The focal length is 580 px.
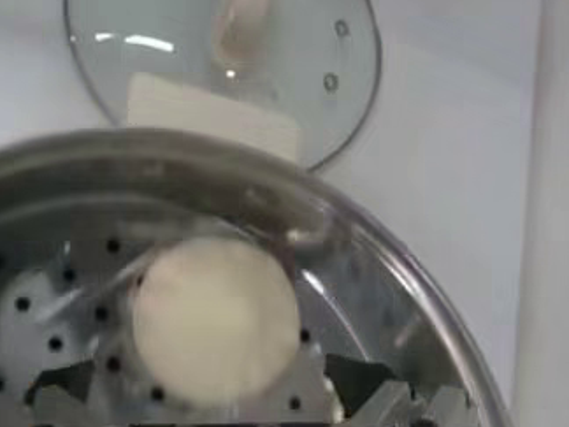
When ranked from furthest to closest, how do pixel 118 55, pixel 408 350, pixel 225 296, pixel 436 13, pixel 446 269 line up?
pixel 436 13
pixel 446 269
pixel 118 55
pixel 408 350
pixel 225 296

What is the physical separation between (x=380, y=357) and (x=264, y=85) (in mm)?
288

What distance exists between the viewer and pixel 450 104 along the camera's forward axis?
588mm

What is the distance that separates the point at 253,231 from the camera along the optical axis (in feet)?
0.919

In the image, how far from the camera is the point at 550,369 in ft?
1.727

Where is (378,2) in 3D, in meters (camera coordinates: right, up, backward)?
(0.087, 0.201, -0.585)

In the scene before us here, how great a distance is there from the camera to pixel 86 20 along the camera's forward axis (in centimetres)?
45.7

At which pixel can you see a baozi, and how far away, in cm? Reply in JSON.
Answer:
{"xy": [216, 315], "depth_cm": 23.9}

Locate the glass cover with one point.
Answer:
[218, 18]

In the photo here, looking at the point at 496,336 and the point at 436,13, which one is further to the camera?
the point at 436,13

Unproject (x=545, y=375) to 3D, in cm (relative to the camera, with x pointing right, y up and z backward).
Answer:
(21.8, -13.8, -52.8)

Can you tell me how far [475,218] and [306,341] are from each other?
32.0 centimetres

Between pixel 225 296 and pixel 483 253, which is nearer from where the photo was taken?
pixel 225 296

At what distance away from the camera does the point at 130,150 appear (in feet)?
0.758

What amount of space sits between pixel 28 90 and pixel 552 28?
21.30 inches

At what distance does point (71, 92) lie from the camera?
0.436m

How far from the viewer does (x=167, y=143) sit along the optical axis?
0.237 meters

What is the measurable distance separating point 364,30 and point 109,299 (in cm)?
40.2

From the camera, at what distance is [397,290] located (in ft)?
0.848
